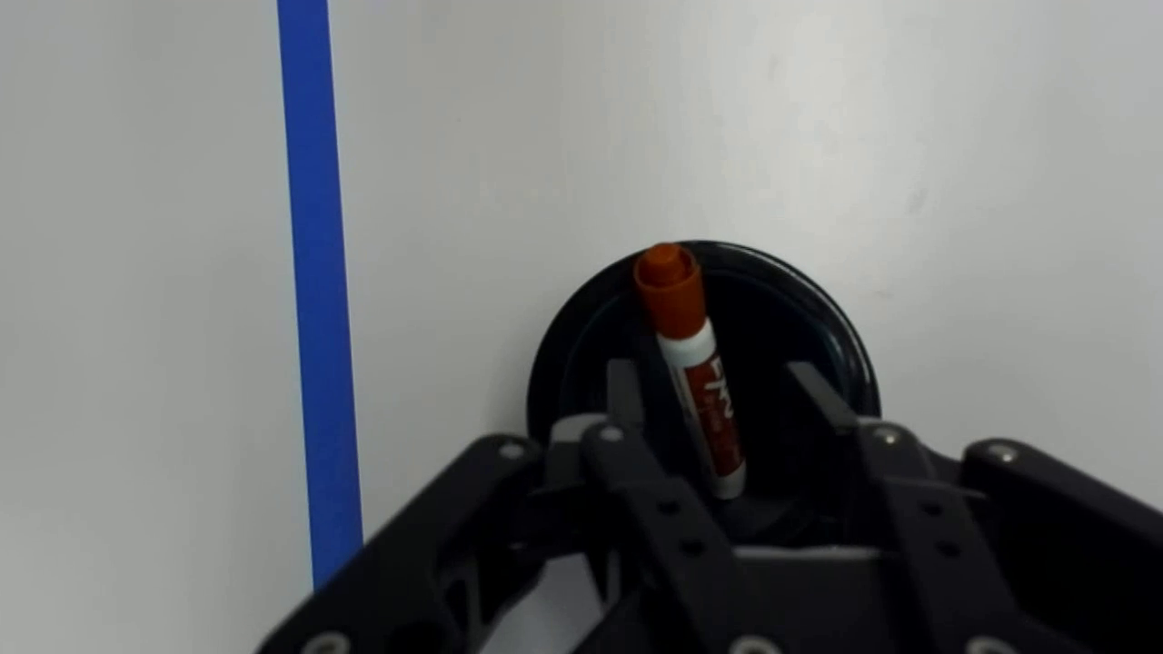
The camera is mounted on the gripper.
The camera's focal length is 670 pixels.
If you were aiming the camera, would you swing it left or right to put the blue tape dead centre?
left
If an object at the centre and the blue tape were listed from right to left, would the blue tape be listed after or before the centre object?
after
